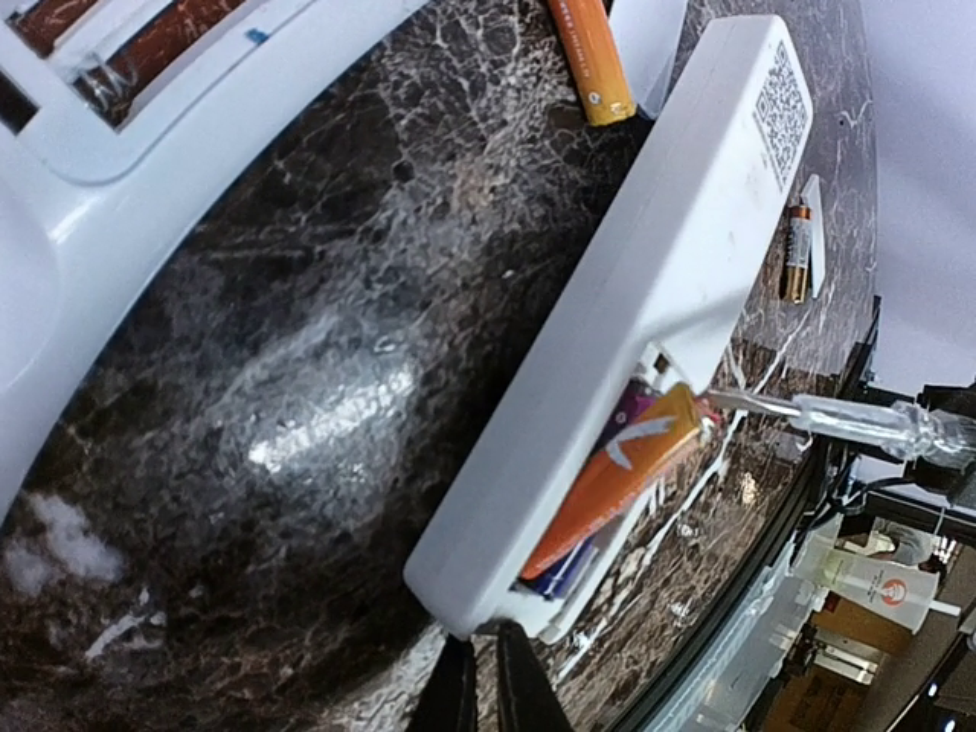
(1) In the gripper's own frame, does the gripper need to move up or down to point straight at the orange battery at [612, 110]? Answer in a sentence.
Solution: For pointing at the orange battery at [612, 110], the required vertical shift in the gripper's own frame is up.
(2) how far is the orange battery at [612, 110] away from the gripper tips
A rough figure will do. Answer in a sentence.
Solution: The separation between the fingertips and the orange battery at [612, 110] measures 0.11 m.
